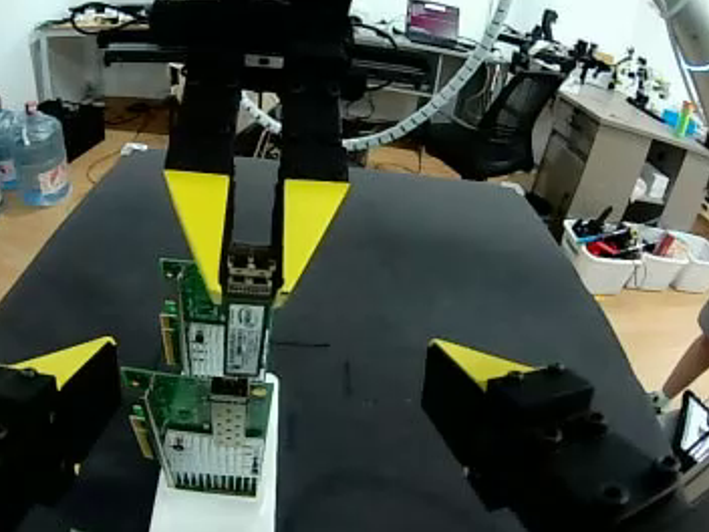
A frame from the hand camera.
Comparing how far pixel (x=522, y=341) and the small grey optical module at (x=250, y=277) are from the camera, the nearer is the small grey optical module at (x=250, y=277).
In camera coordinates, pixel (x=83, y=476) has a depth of 0.231 m.
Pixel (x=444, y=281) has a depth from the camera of 0.489 m.
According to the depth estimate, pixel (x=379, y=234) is 0.541 m from the camera.
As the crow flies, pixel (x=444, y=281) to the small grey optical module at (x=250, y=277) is 0.368 m.
